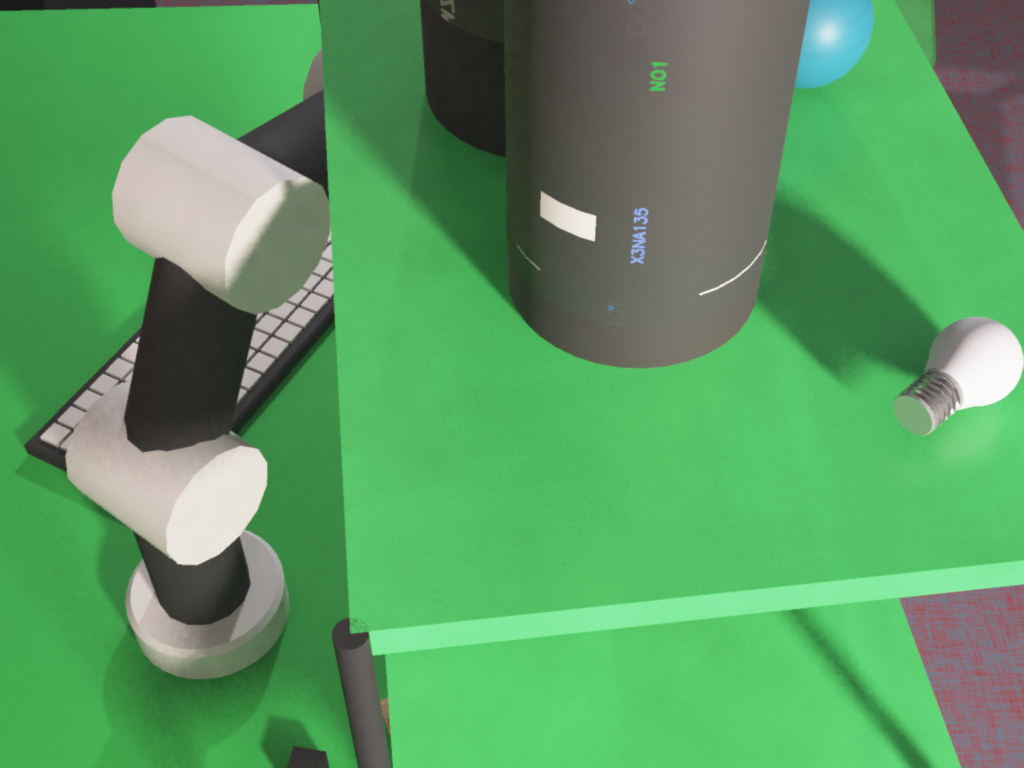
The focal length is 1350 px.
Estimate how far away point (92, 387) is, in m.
1.055
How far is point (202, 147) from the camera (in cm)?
72.5
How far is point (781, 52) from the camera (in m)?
0.289
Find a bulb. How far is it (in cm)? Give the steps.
Position in the image: (961, 373)
Edges: (936, 337), (970, 406)
Apparent size = sqrt((970 - 936)^2 + (406 - 337)^2) = 77 px
Actual size: about 1.9 cm
Distance from the camera = focal length * actual size / apparent size = 1350 * 1.9 / 77 = 33.3 cm
